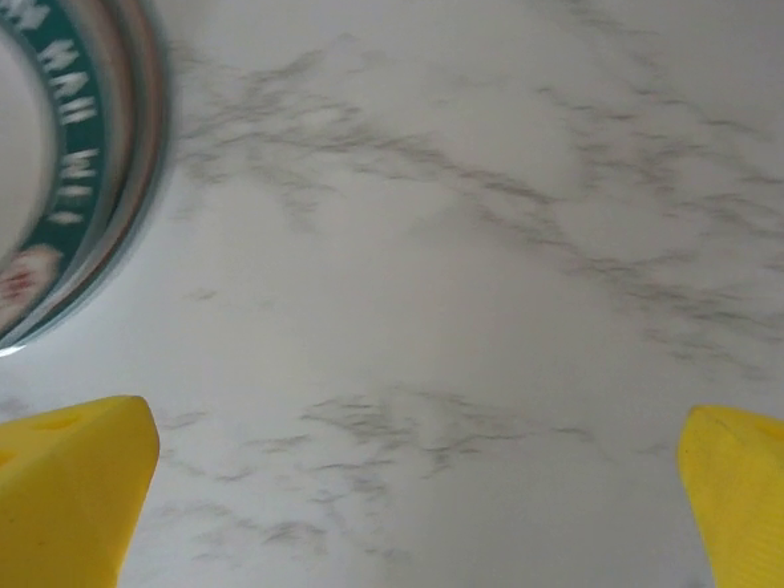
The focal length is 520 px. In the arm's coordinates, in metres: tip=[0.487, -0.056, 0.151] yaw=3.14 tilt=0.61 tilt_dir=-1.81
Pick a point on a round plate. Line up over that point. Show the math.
Round plate: at (25, 9)
Going straight down, the gripper lands at: (369, 355)
Offset right in the image ~ -0.129 m
Offset up in the image ~ 0.129 m
Image right, in the arm's axes = (cos(yaw), sin(yaw)) = (cos(3.14), sin(3.14)) = (-1.000, 0.002)
Image up, in the arm's axes = (-sin(yaw), cos(yaw)) = (-0.002, -1.000)
Move = offset right * image right + offset up * image up = -0.129 * (-1.000, 0.002) + 0.129 * (-0.002, -1.000) = (0.129, -0.129) m
New position = tip + move = (0.487, -0.056) + (0.129, -0.129) = (0.616, -0.185) m
Distance to move = sqrt(0.129**2 + (-0.129)**2) = 0.182 m
Already lined up (within 0.02 m)? 0.182 >= 0.02, so no
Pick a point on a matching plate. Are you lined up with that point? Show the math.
Matching plate: at (79, 97)
Going straight down, the gripper lands at: (369, 355)
Offset right in the image ~ -0.109 m
Offset up in the image ~ 0.097 m
Image right, in the arm's axes = (cos(yaw), sin(yaw)) = (cos(3.14), sin(3.14)) = (-1.000, 0.002)
Image up, in the arm's axes = (-sin(yaw), cos(yaw)) = (-0.002, -1.000)
Move = offset right * image right + offset up * image up = -0.109 * (-1.000, 0.002) + 0.097 * (-0.002, -1.000) = (0.109, -0.097) m
New position = tip + move = (0.487, -0.056) + (0.109, -0.097) = (0.596, -0.153) m
Distance to move = sqrt(0.109**2 + (-0.097)**2) = 0.146 m
Lined up (within 0.02 m)? 0.146 >= 0.02, so no
